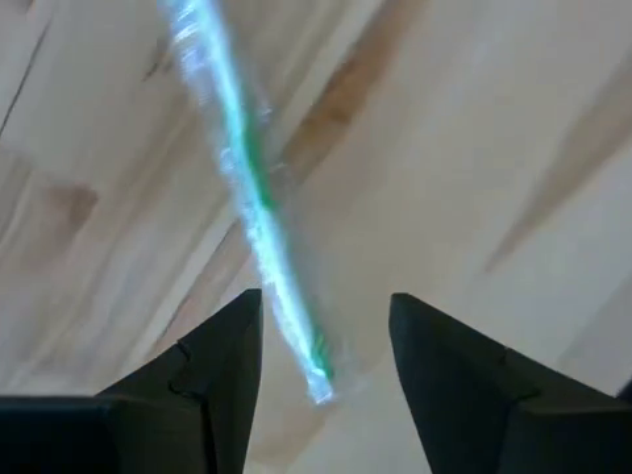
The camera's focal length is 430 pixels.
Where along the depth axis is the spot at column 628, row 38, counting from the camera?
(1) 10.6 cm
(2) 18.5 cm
2
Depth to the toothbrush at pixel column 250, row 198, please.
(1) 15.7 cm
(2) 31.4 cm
1
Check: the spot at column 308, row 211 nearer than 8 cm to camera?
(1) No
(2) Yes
1
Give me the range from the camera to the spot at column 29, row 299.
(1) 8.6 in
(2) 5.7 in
2
